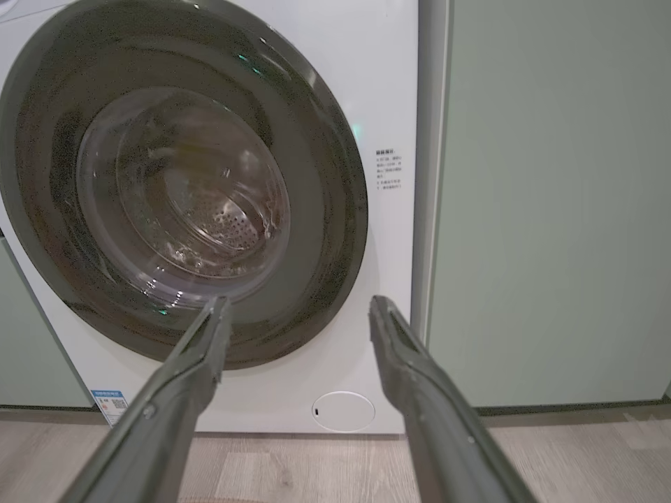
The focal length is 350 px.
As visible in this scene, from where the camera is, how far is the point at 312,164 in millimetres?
401

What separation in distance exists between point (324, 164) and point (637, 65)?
0.370m

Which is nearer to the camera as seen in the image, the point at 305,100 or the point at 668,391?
the point at 305,100

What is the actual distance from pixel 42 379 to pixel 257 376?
0.453 metres

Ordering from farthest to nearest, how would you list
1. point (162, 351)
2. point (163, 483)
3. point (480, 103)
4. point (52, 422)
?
1. point (52, 422)
2. point (162, 351)
3. point (480, 103)
4. point (163, 483)

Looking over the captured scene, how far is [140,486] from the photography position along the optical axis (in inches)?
2.25

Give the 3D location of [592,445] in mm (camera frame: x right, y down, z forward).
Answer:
(452, 343, 638)

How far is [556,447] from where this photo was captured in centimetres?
63.9

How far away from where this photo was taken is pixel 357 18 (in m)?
0.367

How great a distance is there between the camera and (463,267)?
0.505m

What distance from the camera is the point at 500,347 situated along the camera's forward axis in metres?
0.569

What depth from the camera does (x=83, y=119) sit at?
388 mm

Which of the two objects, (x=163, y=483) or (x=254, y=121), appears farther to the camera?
(x=254, y=121)

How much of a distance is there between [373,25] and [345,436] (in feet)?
2.194

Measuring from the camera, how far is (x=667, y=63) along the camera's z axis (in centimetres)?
40.5

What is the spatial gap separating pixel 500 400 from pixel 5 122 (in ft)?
2.750

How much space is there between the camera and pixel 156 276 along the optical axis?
0.511 m

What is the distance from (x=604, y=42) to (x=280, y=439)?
2.519 feet

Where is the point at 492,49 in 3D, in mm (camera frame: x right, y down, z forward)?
(172, -223, 392)

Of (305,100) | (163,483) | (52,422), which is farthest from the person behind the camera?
(52,422)

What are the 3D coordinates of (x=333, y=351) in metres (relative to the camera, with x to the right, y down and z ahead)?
(-0.004, 0.158, 0.548)

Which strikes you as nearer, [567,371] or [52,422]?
[567,371]

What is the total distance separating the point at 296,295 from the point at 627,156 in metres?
0.450
